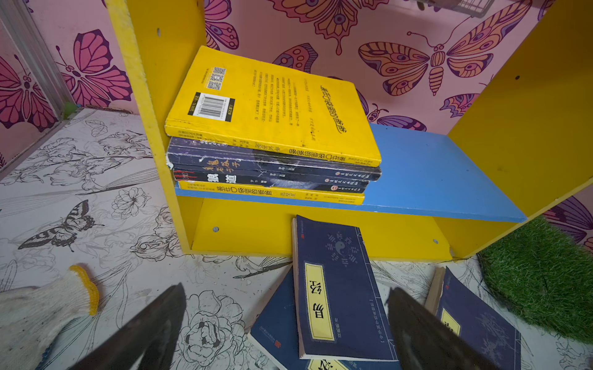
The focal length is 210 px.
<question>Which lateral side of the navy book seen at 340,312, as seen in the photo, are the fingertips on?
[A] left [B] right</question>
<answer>[A]</answer>
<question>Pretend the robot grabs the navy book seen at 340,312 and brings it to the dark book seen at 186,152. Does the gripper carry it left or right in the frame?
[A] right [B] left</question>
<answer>[B]</answer>
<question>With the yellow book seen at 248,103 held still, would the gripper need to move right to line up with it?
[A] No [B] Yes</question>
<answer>[A]</answer>
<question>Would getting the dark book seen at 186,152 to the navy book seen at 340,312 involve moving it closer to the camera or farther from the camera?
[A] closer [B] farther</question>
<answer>[B]</answer>
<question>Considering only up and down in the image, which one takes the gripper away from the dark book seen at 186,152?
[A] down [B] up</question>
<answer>[A]</answer>
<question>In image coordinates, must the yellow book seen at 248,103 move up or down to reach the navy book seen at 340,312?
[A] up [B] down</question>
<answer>[B]</answer>
